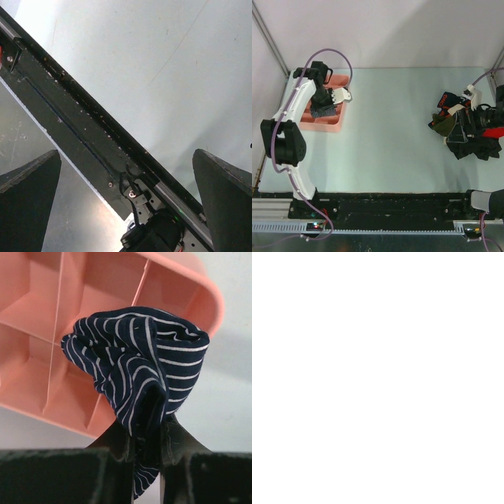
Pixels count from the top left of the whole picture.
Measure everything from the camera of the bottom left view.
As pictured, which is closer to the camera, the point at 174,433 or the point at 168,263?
the point at 174,433

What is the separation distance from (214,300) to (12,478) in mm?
158

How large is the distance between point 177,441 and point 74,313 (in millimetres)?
211

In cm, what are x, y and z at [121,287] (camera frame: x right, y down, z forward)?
(-0.5, -9.5, 24.0)

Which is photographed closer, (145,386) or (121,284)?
(145,386)

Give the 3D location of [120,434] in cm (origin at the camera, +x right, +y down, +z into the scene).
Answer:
(-0.2, 2.3, 9.1)

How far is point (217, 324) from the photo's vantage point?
0.154m

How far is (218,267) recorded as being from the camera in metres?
0.206

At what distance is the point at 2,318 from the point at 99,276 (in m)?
0.104

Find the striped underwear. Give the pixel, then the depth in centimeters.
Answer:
[144,357], 9.7 centimeters

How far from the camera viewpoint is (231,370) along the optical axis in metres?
0.281

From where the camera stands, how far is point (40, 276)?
253 mm

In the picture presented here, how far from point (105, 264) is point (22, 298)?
0.099 m

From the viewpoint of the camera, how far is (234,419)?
1.122 feet

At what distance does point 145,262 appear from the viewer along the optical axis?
21.7cm

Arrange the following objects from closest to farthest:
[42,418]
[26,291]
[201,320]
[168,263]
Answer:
[168,263] < [201,320] < [26,291] < [42,418]

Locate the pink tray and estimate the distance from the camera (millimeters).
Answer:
(7, 310), 243 millimeters

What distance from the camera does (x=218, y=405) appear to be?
1.079 feet

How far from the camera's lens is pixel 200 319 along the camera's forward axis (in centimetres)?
18.9
